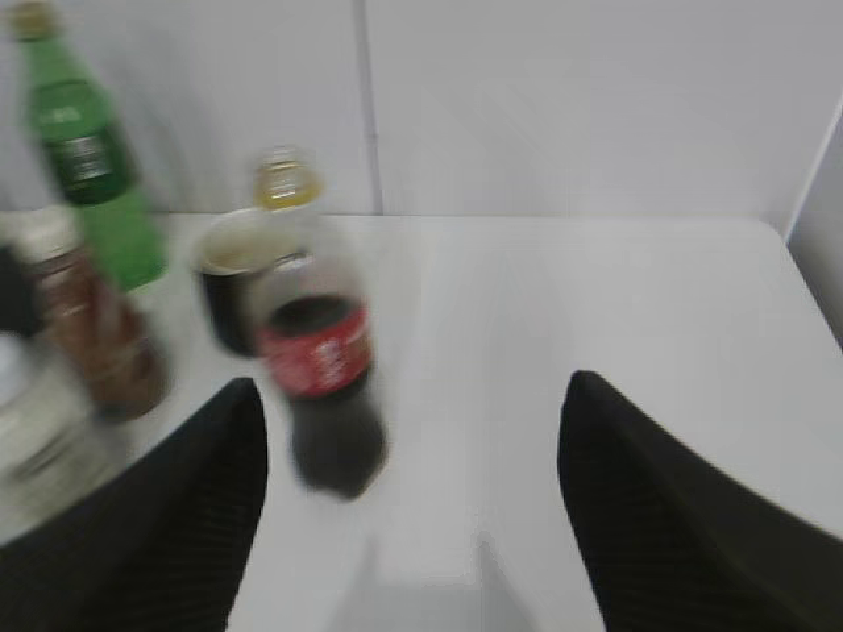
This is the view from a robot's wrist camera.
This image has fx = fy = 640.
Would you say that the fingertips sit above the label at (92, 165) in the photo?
no
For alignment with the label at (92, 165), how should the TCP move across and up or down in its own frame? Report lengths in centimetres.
22.5 centimetres to the left, then 3.6 centimetres down
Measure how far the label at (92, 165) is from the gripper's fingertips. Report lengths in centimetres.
43.2 centimetres
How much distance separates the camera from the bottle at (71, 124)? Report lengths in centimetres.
44.6 centimetres
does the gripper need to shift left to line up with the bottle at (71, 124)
yes
